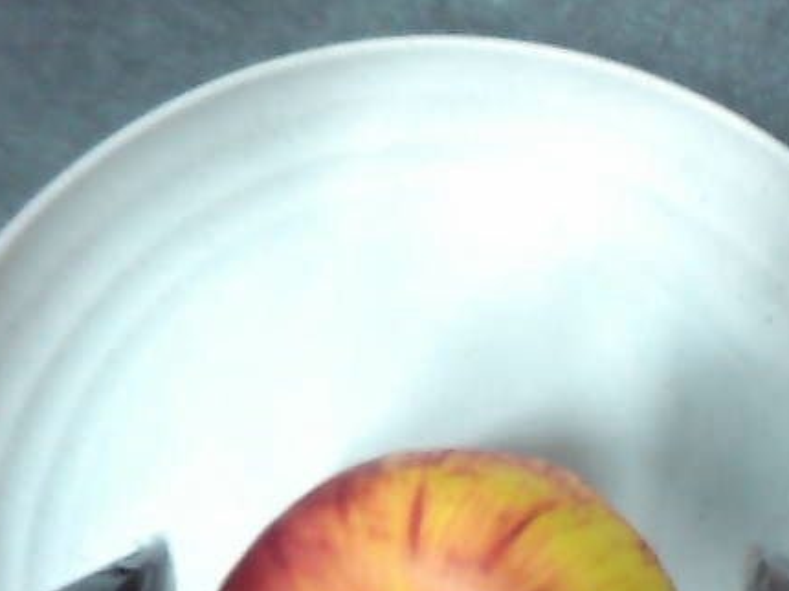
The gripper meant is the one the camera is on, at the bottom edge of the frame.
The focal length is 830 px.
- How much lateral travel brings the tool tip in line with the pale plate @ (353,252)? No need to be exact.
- 0.02 m left.
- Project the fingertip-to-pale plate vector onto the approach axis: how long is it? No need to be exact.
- 0.06 m.
